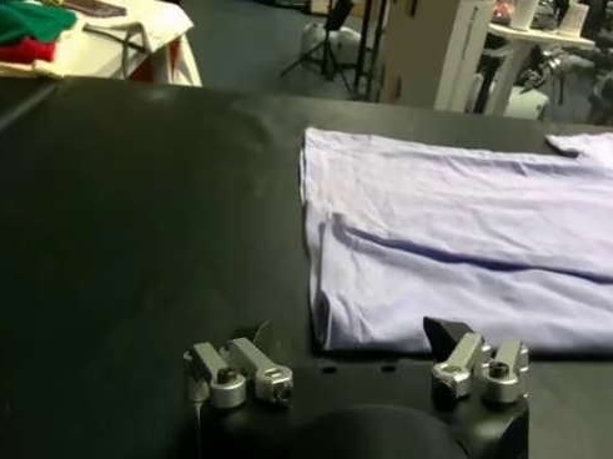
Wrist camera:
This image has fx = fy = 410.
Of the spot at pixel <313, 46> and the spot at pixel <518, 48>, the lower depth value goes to the spot at pixel <518, 48>.
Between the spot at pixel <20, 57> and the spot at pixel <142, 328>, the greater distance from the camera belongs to the spot at pixel <20, 57>.
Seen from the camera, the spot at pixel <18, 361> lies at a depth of 8.6 in.
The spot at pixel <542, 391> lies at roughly 8.9 in from the camera.
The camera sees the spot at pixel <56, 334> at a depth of 9.2 in.
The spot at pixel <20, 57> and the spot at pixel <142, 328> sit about 18.2 in from each other.
